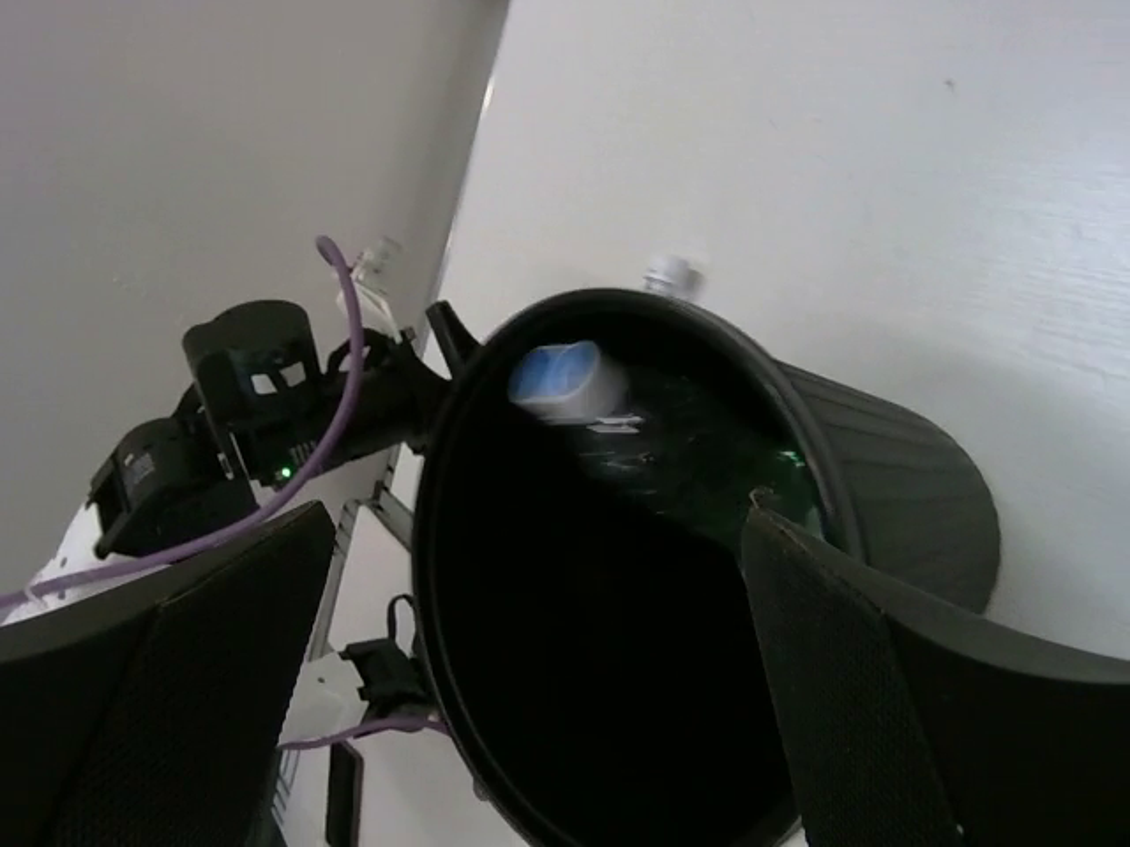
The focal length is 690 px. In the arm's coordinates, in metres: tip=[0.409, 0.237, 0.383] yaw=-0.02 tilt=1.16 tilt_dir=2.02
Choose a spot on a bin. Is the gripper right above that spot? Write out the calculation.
Bin: pixel (590, 643)
Spot straight below the gripper: (937, 499)
Offset right in the image ≈ -0.169 m
Offset up in the image ≈ -0.083 m
Image right, in the arm's axes = (cos(yaw), sin(yaw)) = (cos(-0.02), sin(-0.02)) = (1.000, -0.020)
Image up, in the arm's axes = (-sin(yaw), cos(yaw)) = (0.020, 1.000)
Move = offset right × image right + offset up × image up = -0.169 × (1.000, -0.020) + (-0.083) × (0.020, 1.000) = (-0.171, -0.080) m
Target = tip + move = (0.409, 0.237) + (-0.171, -0.080) = (0.238, 0.157) m
Distance to move = √((-0.171)² + (-0.080)²) = 0.189 m
Lined up (within 0.02 m)? 0.189 ≥ 0.02, so no
